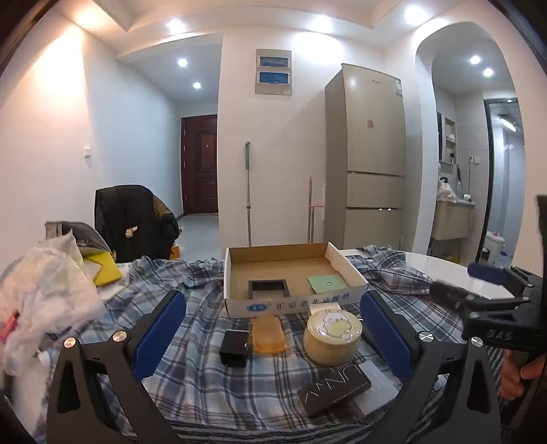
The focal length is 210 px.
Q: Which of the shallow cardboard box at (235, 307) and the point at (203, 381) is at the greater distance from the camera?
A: the shallow cardboard box at (235, 307)
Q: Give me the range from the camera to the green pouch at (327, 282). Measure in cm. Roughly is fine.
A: 39 centimetres
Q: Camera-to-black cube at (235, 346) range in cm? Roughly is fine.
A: 22 centimetres
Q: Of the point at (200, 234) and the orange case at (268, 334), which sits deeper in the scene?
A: the point at (200, 234)
